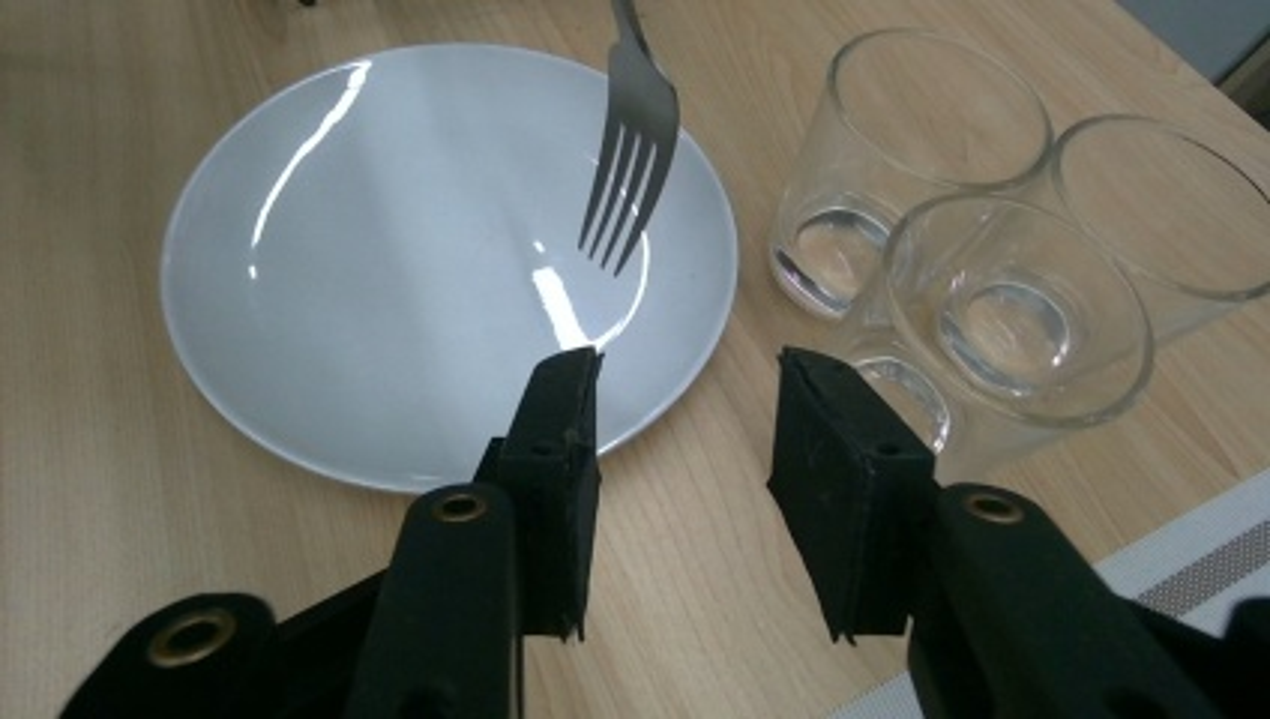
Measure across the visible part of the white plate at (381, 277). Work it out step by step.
Physical size ≈ 19.8 cm
Opposite edges: (170, 323), (725, 200)
Size in pixels = √((725 - 170)² + (323 - 200)²) = 568 px
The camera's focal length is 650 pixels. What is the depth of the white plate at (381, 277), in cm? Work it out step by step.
Depth = focal length · physical size / size in pixels = 650 · 19.8 / 568 = 22.7 cm
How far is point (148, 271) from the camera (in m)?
0.243
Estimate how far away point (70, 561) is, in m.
0.194
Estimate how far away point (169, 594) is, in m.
0.192
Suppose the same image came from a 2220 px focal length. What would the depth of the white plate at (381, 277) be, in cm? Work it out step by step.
Depth = focal length · physical size / size in pixels = 2220 · 19.8 / 568 = 77.4 cm
